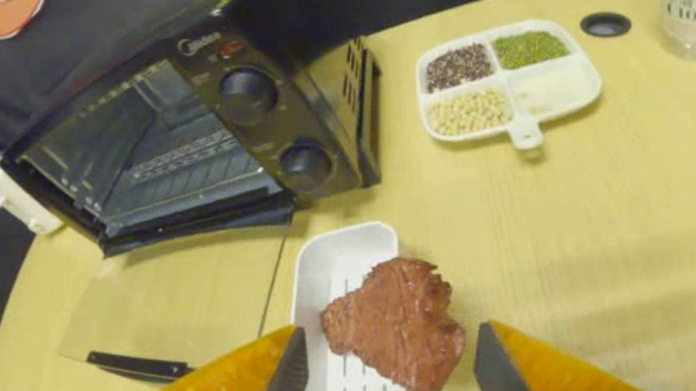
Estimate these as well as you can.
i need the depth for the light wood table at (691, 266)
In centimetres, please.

18.1 cm

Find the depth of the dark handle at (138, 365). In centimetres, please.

26.5 cm

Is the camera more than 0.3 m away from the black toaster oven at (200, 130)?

Yes

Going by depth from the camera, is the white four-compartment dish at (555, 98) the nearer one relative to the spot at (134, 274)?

Yes

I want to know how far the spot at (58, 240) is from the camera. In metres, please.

0.583 m

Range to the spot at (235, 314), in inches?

12.7 in

